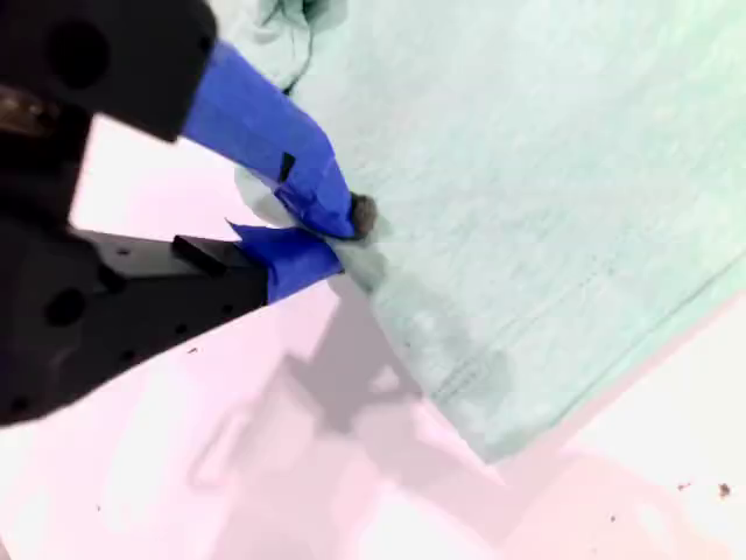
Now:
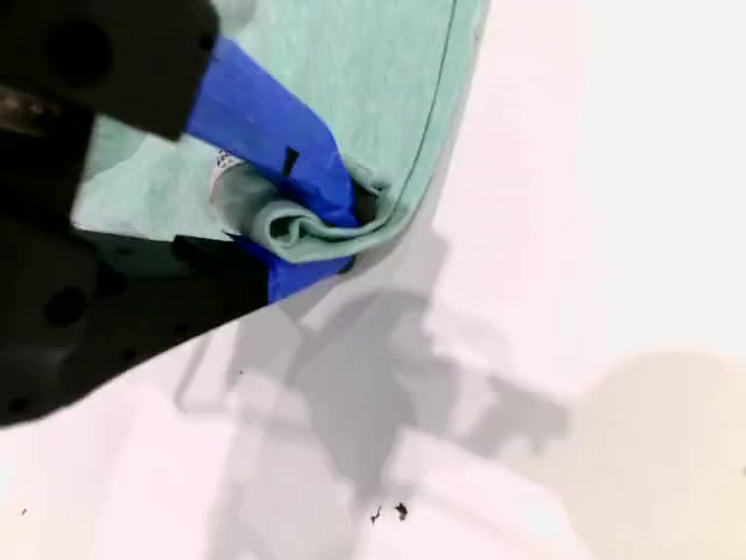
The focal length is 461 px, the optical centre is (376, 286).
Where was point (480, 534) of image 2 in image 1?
out of view
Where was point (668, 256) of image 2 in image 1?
out of view
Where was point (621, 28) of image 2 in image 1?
out of view
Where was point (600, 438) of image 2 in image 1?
out of view
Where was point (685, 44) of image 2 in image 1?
out of view
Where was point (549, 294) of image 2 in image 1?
out of view
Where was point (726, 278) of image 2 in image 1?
out of view
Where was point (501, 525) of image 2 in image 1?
out of view
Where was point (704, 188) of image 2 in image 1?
out of view
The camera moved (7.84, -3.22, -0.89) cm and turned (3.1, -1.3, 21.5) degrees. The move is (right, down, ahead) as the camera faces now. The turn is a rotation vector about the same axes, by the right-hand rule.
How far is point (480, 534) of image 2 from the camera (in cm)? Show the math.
In image 1: out of view, so can't triangulate
Depth ~ 9.0 cm
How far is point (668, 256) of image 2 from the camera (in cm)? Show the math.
In image 1: out of view, so can't triangulate
Depth ~ 7.2 cm
